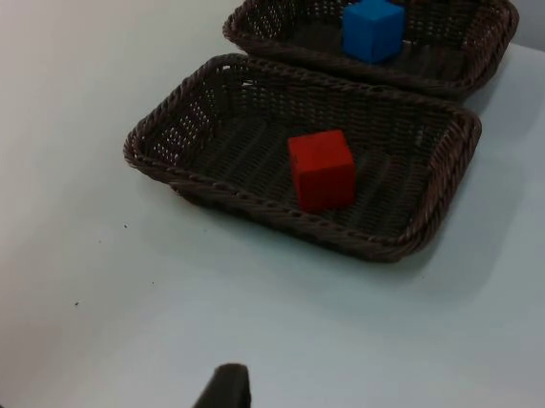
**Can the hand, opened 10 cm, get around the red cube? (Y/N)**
Y.

